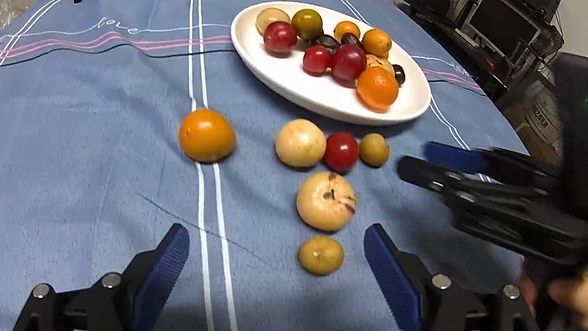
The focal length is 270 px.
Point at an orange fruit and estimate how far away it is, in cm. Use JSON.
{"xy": [205, 135], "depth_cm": 17.9}
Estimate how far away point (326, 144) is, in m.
0.212
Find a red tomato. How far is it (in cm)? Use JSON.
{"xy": [342, 147], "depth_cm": 20.6}
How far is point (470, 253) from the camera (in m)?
0.191
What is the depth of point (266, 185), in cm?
19.7
